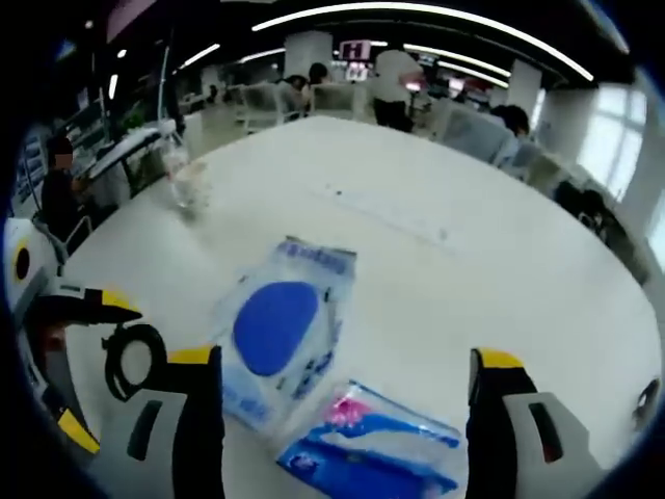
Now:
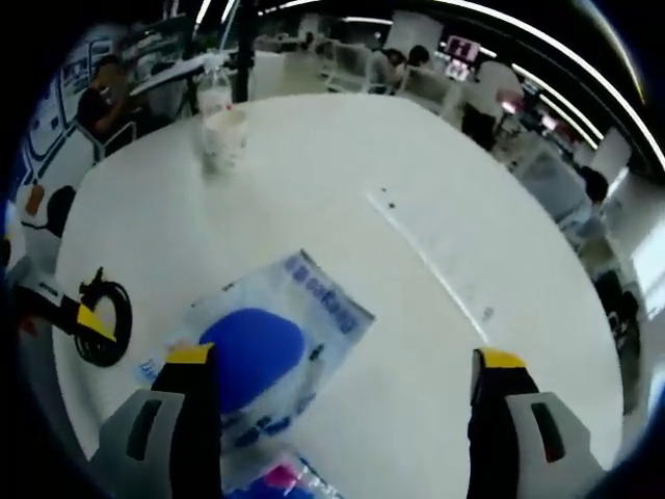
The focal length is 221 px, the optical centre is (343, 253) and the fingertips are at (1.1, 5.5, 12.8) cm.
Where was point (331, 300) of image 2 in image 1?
[322, 256]
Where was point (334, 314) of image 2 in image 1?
[327, 264]
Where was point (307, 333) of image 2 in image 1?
[314, 284]
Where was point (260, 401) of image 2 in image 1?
[302, 350]
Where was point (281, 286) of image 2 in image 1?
[282, 262]
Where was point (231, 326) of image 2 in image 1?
[256, 303]
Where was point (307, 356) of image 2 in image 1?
[322, 300]
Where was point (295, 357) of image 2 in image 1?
[314, 304]
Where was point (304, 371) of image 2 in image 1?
[325, 312]
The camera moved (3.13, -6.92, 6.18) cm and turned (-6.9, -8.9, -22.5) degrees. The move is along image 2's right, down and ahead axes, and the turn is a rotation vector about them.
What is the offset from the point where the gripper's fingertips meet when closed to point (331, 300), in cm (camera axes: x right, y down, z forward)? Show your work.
Same point in image 1: (322, 256)
Lens distortion: small
Corrected for the turn = (322, 256) rotated by (6.9, 8.9, 22.5) degrees = (361, 228)
Shift in y = 228 - 300 = -72 px
Pixels from centre = 228 - 253 = -25 px
Depth = (focal length * move down - pixels from centre * move ahead) / shift = (221 * (-6.92) - (-25) * 6.18) / (-72) = (-1529.32 - (-154.5)) / (-72) = -1374.82 / (-72) = 19.1 cm
Right of the camera = (x - centre x) * depth / focal length = (331 - 343) * 19.1 / 221 = -1.0 cm
Down from the camera = (y - centre y) * depth / focal length = (300 - 253) * 19.1 / 221 = 4.1 cm
From the fingertips = (right, down, depth) - fingertips = (-1.0, 4.1, 19.1) - (1.1, 5.5, 12.8) = (-2.1, -1.4, 6.3) cm
Would the fingertips close on that exact spot? no
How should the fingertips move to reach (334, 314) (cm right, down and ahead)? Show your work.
Same point in image 1: (327, 264)
Lens distortion: small
Corrected for the turn = (327, 264) rotated by (6.9, 8.9, 22.5) degrees = (363, 238)
Shift in y = 238 - 314 = -76 px
Pixels from centre = 238 - 253 = -15 px
Depth = (focal length * move down - pixels from centre * move ahead) / shift = (221 * (-6.92) - (-15) * 6.18) / (-76) = (-1529.32 - (-92.7)) / (-76) = -1436.62 / (-76) = 18.9 cm
Right of the camera: about -0.8 cm
Down from the camera: about 5.4 cm
From the fingertips = (right, down, depth) - fingertips = (-0.8, 5.4, 18.9) - (1.1, 5.5, 12.8) = (-1.9, -0.1, 6.1) cm
Would the fingertips close on that exact spot? no
